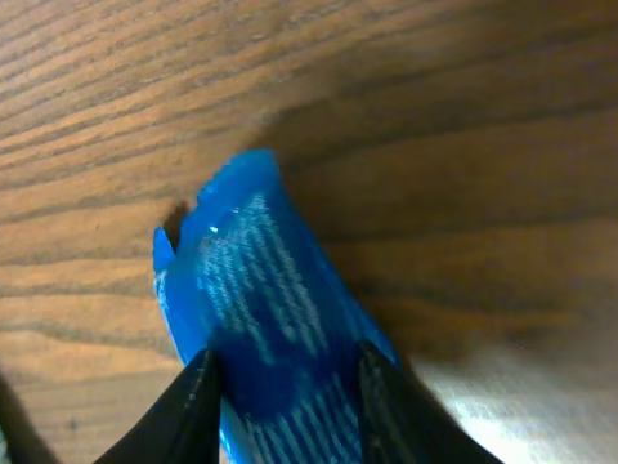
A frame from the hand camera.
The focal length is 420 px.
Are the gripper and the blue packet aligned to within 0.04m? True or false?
true
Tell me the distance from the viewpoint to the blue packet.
approx. 0.089m
